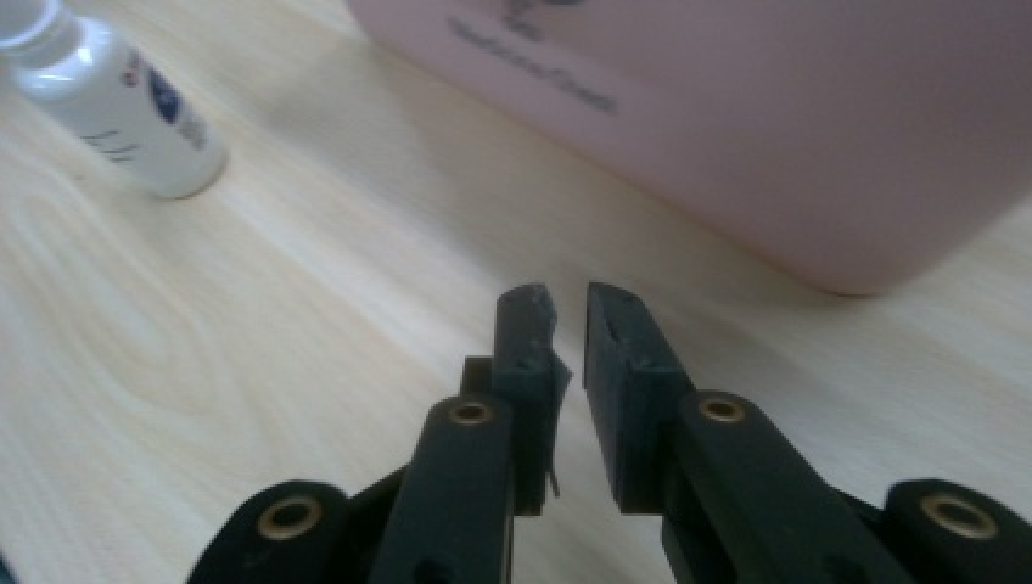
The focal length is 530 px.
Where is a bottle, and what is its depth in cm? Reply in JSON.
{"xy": [115, 110], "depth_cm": 15.1}
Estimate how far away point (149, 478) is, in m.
0.14
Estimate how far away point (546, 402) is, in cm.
7.5
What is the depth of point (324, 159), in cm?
18.1
